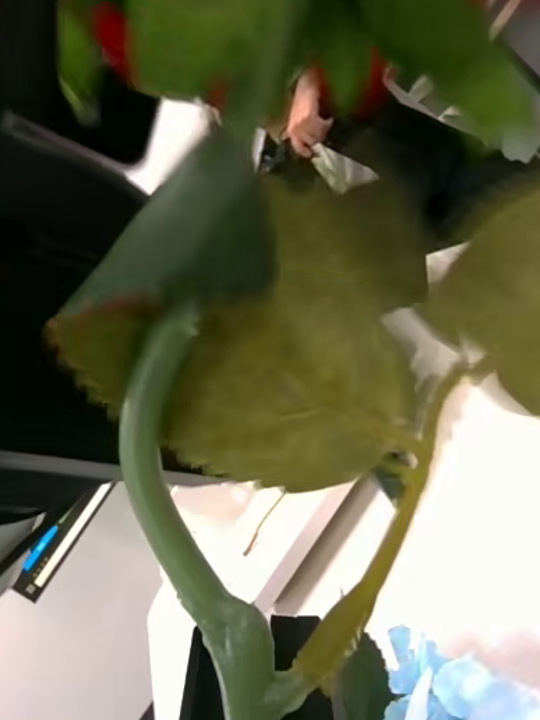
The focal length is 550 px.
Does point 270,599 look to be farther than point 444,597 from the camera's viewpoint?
Yes

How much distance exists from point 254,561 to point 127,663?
2212 millimetres

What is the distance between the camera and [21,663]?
2.297 m

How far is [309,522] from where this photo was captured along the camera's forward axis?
545 millimetres

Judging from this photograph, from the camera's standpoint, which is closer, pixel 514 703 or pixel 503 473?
pixel 514 703

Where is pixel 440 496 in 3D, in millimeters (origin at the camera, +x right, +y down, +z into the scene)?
(142, 114, 462)

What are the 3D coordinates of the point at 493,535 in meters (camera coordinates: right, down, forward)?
(0.156, 0.123, 0.388)

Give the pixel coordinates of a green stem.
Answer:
(145, 470)

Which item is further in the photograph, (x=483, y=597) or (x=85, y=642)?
(x=85, y=642)

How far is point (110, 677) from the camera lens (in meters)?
2.429

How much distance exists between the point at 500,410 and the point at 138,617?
2.415m

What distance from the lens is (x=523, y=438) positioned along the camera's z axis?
1.387ft

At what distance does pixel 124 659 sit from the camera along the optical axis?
2.445m

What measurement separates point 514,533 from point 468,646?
8.0cm

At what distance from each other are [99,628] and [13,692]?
0.433 meters

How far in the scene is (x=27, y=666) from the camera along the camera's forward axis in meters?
2.306

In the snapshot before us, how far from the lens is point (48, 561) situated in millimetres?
1830

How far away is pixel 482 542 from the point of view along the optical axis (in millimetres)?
393
